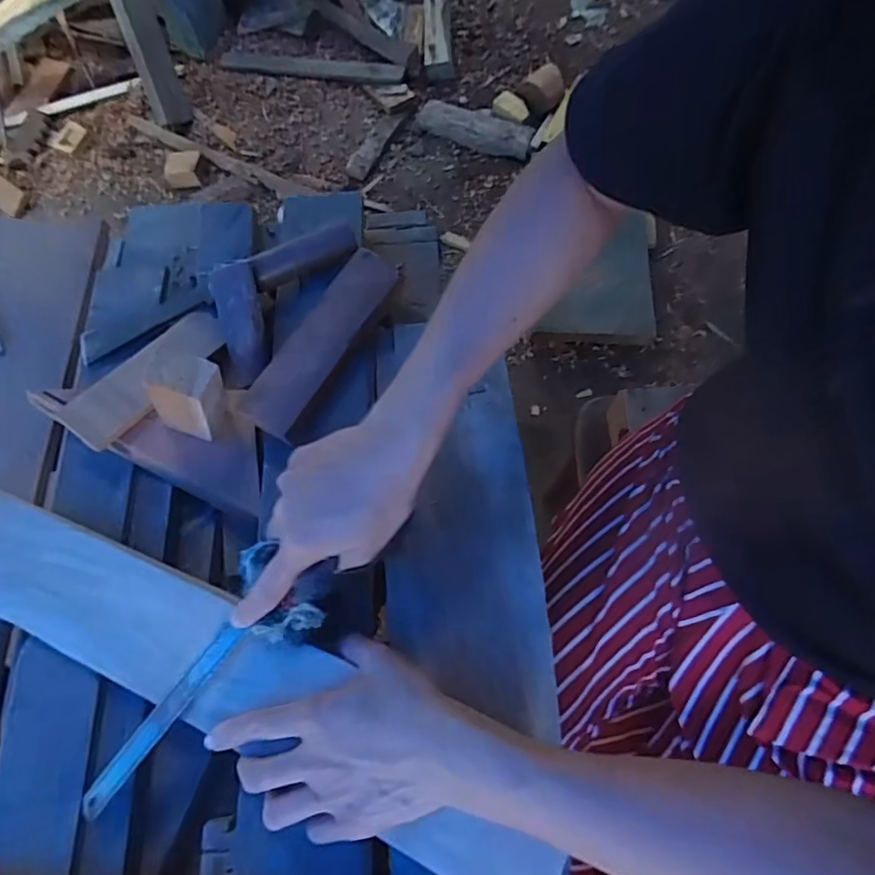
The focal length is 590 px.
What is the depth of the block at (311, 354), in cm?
51.1
